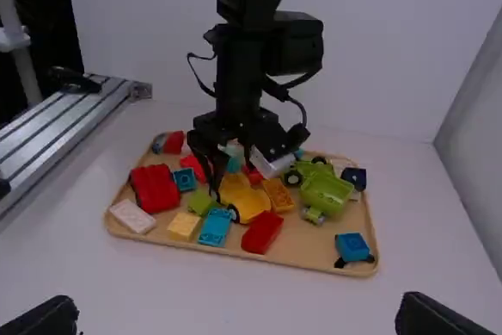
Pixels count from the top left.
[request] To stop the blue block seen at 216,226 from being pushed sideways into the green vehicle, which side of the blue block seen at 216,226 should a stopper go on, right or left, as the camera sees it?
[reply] Right.
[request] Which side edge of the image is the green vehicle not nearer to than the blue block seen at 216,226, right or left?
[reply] Left.
